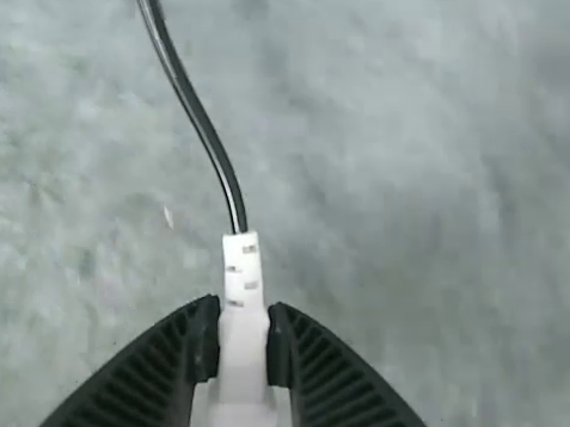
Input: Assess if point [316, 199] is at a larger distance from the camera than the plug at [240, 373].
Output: Yes.
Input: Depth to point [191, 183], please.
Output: About 13.9 cm.
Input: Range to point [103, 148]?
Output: About 13.5 cm.
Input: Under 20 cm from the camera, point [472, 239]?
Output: Yes.
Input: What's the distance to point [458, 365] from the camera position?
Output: About 16.3 cm.
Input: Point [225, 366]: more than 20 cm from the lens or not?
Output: No.
